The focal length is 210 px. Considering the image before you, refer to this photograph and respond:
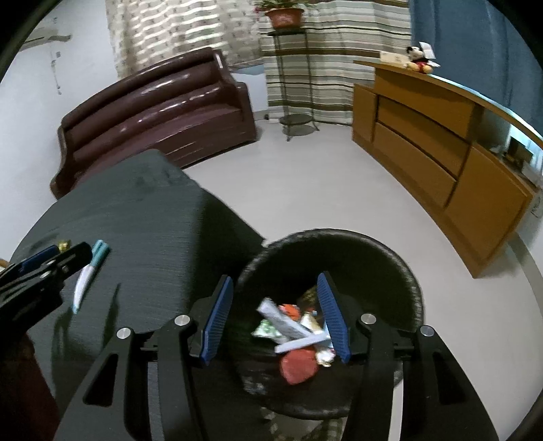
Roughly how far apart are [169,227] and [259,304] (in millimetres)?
171

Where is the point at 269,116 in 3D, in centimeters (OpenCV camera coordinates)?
(-5.8, -116.4, 194.9)

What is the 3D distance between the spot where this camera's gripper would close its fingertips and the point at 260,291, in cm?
16.7

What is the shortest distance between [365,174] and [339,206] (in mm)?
358

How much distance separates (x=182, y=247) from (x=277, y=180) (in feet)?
3.706

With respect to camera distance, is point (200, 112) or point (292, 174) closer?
point (292, 174)

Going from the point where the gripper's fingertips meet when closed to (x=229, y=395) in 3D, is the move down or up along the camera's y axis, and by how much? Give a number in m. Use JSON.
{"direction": "down", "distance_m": 0.117}

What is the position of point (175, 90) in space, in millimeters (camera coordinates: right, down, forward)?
(-938, -1309, 1485)

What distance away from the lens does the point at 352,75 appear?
1309mm

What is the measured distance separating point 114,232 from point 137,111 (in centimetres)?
200.1

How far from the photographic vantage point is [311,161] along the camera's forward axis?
1.348 metres

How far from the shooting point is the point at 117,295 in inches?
5.37

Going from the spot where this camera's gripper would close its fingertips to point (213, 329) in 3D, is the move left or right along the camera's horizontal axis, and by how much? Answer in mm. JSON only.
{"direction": "left", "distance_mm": 25}

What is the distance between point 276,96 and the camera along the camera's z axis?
5.732 ft

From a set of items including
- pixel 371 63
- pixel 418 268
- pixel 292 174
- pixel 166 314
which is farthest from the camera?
pixel 292 174

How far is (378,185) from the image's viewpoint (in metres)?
1.096

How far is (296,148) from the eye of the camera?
4.913 ft

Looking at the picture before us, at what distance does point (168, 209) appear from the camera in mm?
204

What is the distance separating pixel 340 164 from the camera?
1.289 m

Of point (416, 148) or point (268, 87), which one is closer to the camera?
point (416, 148)

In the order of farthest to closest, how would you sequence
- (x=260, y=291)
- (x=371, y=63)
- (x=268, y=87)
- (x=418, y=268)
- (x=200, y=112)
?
1. (x=268, y=87)
2. (x=200, y=112)
3. (x=371, y=63)
4. (x=418, y=268)
5. (x=260, y=291)

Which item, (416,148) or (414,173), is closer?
(416,148)

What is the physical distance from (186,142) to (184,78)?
2.547 ft

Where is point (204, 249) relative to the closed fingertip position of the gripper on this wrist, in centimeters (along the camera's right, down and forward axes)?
(-6.4, -1.7, 5.1)

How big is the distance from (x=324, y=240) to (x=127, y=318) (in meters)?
0.251

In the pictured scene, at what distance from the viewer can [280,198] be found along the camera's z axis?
1132 mm

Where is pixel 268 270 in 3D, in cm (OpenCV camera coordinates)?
(-0.8, 6.0, 29.2)
